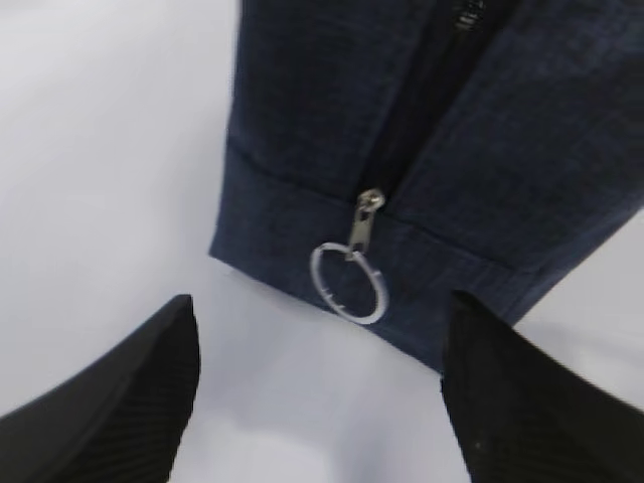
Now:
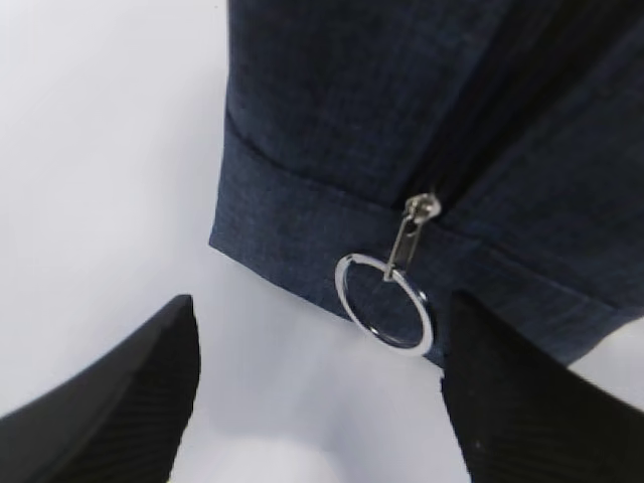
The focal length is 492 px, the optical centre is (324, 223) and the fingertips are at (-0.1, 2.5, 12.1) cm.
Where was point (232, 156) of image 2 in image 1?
[235, 170]
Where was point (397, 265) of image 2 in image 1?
[356, 247]
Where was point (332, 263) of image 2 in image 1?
[308, 254]
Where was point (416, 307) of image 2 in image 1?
[369, 280]
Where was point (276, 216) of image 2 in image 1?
[265, 217]
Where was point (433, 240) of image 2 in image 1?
[380, 226]
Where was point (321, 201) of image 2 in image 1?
[299, 200]
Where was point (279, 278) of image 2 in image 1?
[268, 275]
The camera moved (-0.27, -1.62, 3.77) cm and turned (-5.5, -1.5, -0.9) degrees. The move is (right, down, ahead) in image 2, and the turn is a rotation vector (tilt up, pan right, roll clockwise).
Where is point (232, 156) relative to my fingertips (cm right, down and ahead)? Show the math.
Match in image 1: (235, 170)
Lens distortion: small
Corrected for the turn = (235, 170) rotated by (5.5, 1.5, 0.9) degrees = (248, 121)
Shift in y = 121 − 156 = -35 px
Pixels from centre = 121 − 223 = -102 px
Depth = (focal length × move down − pixels from centre × move ahead) / shift = (492 × (-1.62) − (-102) × 3.77) / (-35) = (-797.04 − (-384.54)) / (-35) = -412.5 / (-35) = 11.8 cm
Right of the camera = (x − centre x) × depth / focal length = (232 − 324) × 11.8 / 492 = -2.2 cm
Down from the camera = (y − centre y) × depth / focal length = (156 − 223) × 11.8 / 492 = -1.6 cm
From the fingertips = (right, down, depth) − fingertips = (-2.2, -1.6, 11.8) − (-0.1, 2.5, 12.1) = (-2.1, -4.1, -0.3) cm
Would the fingertips close on that exact spot? no
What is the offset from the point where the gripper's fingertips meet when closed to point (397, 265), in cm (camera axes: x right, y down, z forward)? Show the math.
Match in image 1: (356, 247)
Lens distortion: small
Corrected for the turn = (356, 247) rotated by (5.5, 1.5, 0.9) degrees = (369, 200)
Shift in y = 200 − 265 = -65 px
Pixels from centre = 200 − 223 = -23 px
Depth = (focal length × move down − pixels from centre × move ahead) / shift = (492 × (-1.62) − (-23) × 3.77) / (-65) = (-797.04 − (-86.71)) / (-65) = -710.33 / (-65) = 10.9 cm
Right of the camera = (x − centre x) × depth / focal length = (397 − 324) × 10.9 / 492 = 1.6 cm
Down from the camera = (y − centre y) × depth / focal length = (265 − 223) × 10.9 / 492 = 0.9 cm
From the fingertips = (right, down, depth) − fingertips = (1.6, 0.9, 10.9) − (-0.1, 2.5, 12.1) = (1.7, -1.6, -1.2) cm
Would the fingertips close on that exact spot? no
